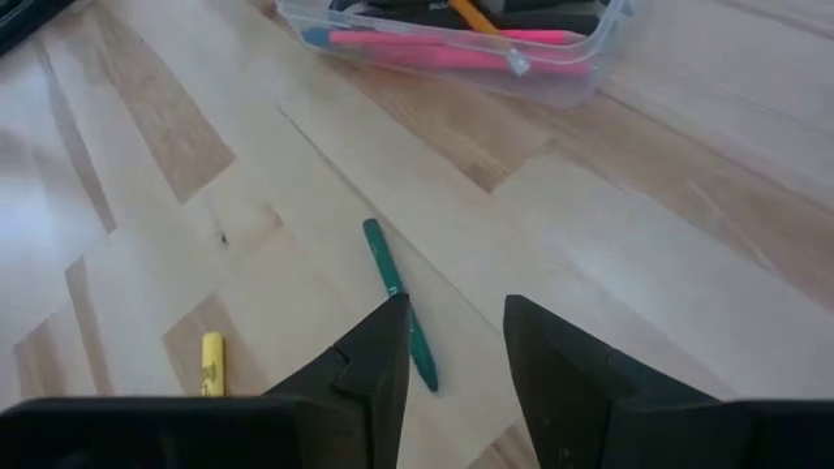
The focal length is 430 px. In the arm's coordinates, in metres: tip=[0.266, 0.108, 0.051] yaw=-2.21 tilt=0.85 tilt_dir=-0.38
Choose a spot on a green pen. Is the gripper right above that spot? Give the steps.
Green pen: at (421, 353)
Going straight down, the gripper lands at: (496, 358)
Offset right in the image ≈ -0.031 m
Offset up in the image ≈ 0.003 m
Image right, in the arm's axes = (cos(yaw), sin(yaw)) = (cos(-2.21), sin(-2.21)) = (-0.597, -0.803)
Image up, in the arm's axes = (-sin(yaw), cos(yaw)) = (0.803, -0.597)
Move = offset right × image right + offset up × image up = -0.031 × (-0.597, -0.803) + 0.003 × (0.803, -0.597) = (0.021, 0.023) m
New position = tip + move = (0.266, 0.108) + (0.021, 0.023) = (0.287, 0.131) m
Length of the move = √(0.021² + 0.023²) = 0.031 m
Lined up (within 0.02 m)? 0.031 ≥ 0.02, so no
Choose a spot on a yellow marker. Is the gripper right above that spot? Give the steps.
Yellow marker: at (215, 371)
Going straight down, the gripper lands at: (496, 358)
Offset right in the image ≈ -0.133 m
Offset up in the image ≈ 0.000 m
Image right, in the arm's axes = (cos(yaw), sin(yaw)) = (cos(-2.21), sin(-2.21)) = (-0.597, -0.803)
Image up, in the arm's axes = (-sin(yaw), cos(yaw)) = (0.803, -0.597)
Move = offset right × image right + offset up × image up = -0.133 × (-0.597, -0.803) + 0.000 × (0.803, -0.597) = (0.079, 0.107) m
New position = tip + move = (0.266, 0.108) + (0.079, 0.107) = (0.345, 0.215) m
Length of the move = √(0.079² + 0.107²) = 0.133 m
Lined up (within 0.02 m)? 0.133 ≥ 0.02, so no
